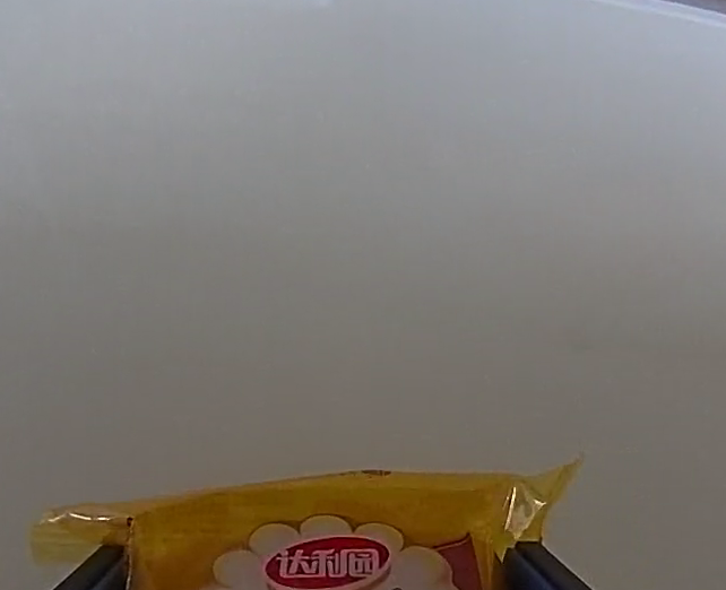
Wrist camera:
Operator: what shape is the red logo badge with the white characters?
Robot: It's an oval.
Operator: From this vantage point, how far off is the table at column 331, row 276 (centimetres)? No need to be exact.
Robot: 22 cm.
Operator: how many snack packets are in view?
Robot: just one
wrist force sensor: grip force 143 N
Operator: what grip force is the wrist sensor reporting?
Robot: 143 N
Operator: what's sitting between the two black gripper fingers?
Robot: a yellow wrapped packet
